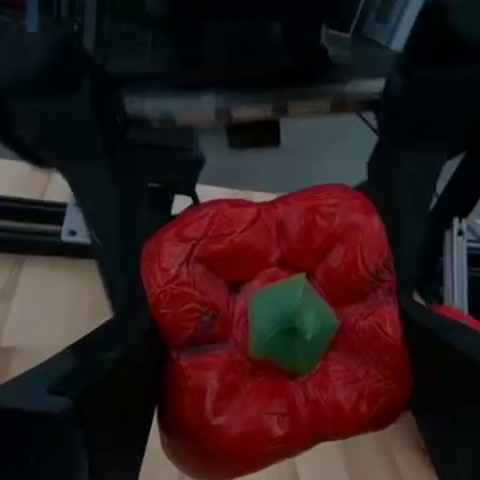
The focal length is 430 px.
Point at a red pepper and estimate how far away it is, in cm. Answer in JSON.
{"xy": [268, 274], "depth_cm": 9.9}
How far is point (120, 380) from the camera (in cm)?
7.2
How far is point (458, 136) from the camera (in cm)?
13.3
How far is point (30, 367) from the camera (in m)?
0.341
